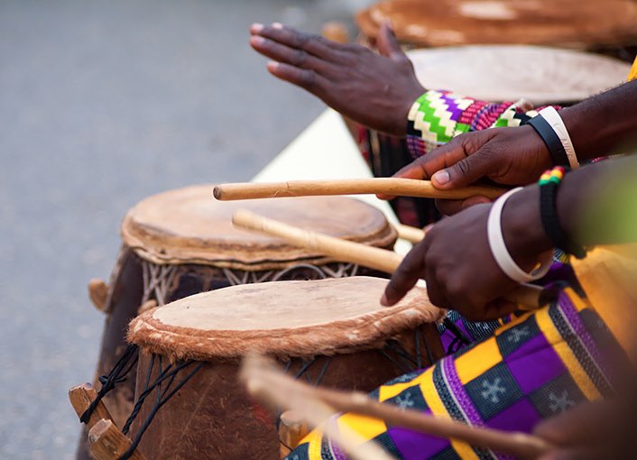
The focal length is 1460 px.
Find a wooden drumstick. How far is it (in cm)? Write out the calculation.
Location: (362, 253)
Edge pixels: (232, 217), (549, 301)
Apparent span = √((549 - 232)² + (301 - 217)²) = 328 px
True span ≈ 30.0 cm
Depth = focal length · true span / apparent span = 1460 · 30.0 / 328 = 133.5 cm
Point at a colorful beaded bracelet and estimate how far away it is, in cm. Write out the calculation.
Location: (551, 212)
Edge pixels: (545, 171), (565, 252)
Apparent span = √((565 - 545)² + (252 - 171)²) = 83 px
True span ≈ 6.7 cm
Depth = focal length · true span / apparent span = 1460 · 6.7 / 83 = 117.9 cm
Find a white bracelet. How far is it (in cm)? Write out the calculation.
Location: (502, 246)
Edge pixels: (491, 207), (525, 281)
Apparent span = √((525 - 491)² + (281 - 207)²) = 81 px
True span ≈ 6.7 cm
Depth = focal length · true span / apparent span = 1460 · 6.7 / 81 = 120.8 cm
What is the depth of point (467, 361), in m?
1.239
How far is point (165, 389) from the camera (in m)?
1.386
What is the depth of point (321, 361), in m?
1.334
